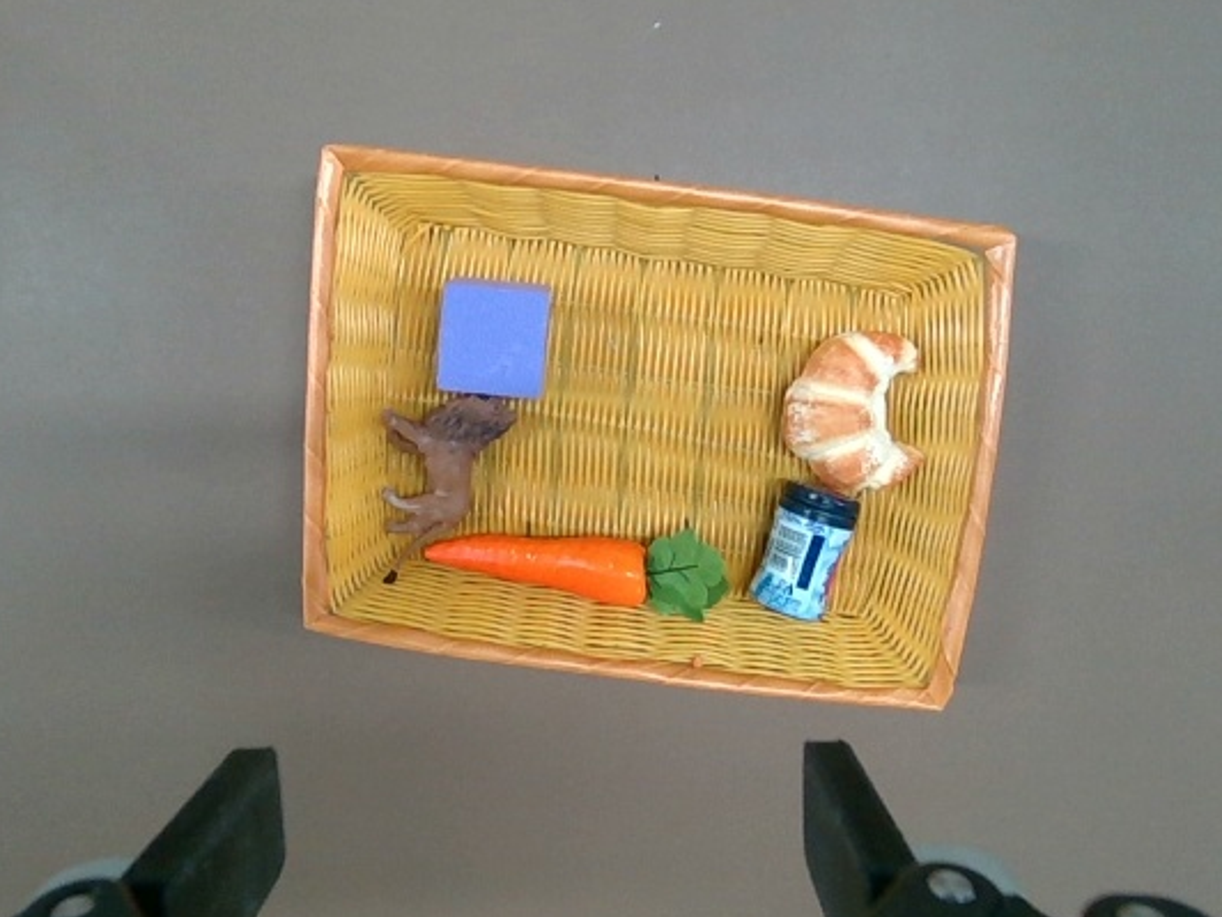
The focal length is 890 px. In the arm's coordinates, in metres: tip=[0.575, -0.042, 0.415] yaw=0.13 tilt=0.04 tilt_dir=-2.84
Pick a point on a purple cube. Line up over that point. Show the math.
Purple cube: pixel (495, 325)
Going straight down, the gripper lands at: (604, 449)
Error right in the image ~ -0.059 m
Error up in the image ~ 0.079 m
Image right, in the arm's axes = (cos(yaw), sin(yaw)) = (cos(0.13), sin(0.13)) = (0.992, 0.130)
Image up, in the arm's axes = (-sin(yaw), cos(yaw)) = (-0.130, 0.992)
Move = error right * image right + error up * image up = -0.059 * (0.992, 0.130) + 0.079 * (-0.130, 0.992) = (-0.069, 0.071) m
Target = tip + move = (0.575, -0.042) + (-0.069, 0.071) = (0.506, 0.029) m
Distance to move = sqrt((-0.069)**2 + 0.071**2) = 0.099 m
Lined up already (within 0.02 m)? 0.099 >= 0.02, so no
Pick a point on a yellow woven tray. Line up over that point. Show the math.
Yellow woven tray: pixel (694, 293)
Going straight down, the gripper lands at: (604, 449)
Error right in the image ~ 0.057 m
Error up in the image ~ 0.097 m
Image right, in the arm's axes = (cos(yaw), sin(yaw)) = (cos(0.13), sin(0.13)) = (0.992, 0.130)
Image up, in the arm's axes = (-sin(yaw), cos(yaw)) = (-0.130, 0.992)
Move = error right * image right + error up * image up = 0.057 * (0.992, 0.130) + 0.097 * (-0.130, 0.992) = (0.044, 0.104) m
Target = tip + move = (0.575, -0.042) + (0.044, 0.104) = (0.619, 0.062) m
Distance to move = sqrt(0.044**2 + 0.104**2) = 0.113 m
Lined up already (within 0.02 m)? 0.113 >= 0.02, so no
